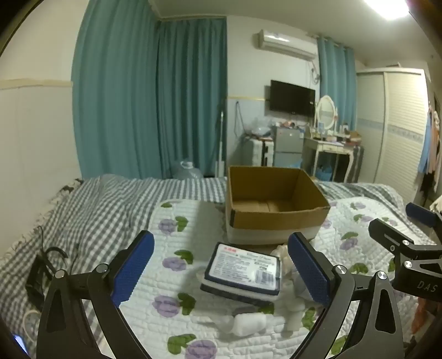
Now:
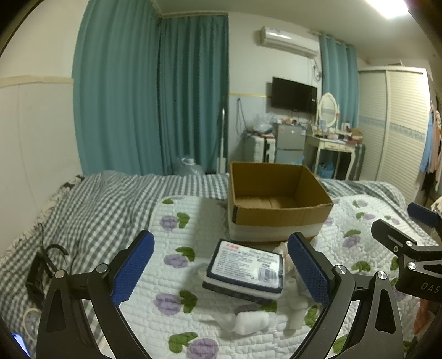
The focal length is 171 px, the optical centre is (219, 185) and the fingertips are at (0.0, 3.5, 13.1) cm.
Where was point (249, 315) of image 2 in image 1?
[247, 317]
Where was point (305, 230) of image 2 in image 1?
[302, 233]
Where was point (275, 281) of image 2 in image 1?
[272, 283]
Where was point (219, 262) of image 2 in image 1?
[217, 265]
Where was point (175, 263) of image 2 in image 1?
[173, 266]
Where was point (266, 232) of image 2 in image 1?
[264, 235]
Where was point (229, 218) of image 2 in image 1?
[227, 222]
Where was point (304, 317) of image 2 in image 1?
[301, 319]
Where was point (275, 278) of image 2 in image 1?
[272, 281]
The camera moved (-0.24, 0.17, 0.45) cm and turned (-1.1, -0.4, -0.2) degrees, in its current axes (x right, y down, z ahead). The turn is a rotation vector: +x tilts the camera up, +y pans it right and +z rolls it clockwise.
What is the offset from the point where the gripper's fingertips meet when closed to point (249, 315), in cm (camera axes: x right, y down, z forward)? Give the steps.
Same point in image 1: (247, 317)
Lens distortion: too large to triangulate
Depth by eye ≈ 18.2 cm
Right of the camera ≈ 4.2 cm
Down from the camera ≈ 17.9 cm
From the fingertips = (right, down, depth) − fingertips = (4.2, 17.9, 18.2) − (0.0, 3.5, 13.1) = (4.2, 14.4, 5.1) cm
Would the fingertips close on that exact spot? no
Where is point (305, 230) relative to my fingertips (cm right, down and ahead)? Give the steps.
Same point in image 1: (302, 233)
Lens distortion: too large to triangulate
Depth by eye ≈ 32.1 cm
Right of the camera ≈ 18.2 cm
Down from the camera ≈ 9.4 cm
From the fingertips = (right, down, depth) − fingertips = (18.2, 9.4, 32.1) − (0.0, 3.5, 13.1) = (18.2, 5.9, 19.0) cm
Would the fingertips close on that exact spot? no
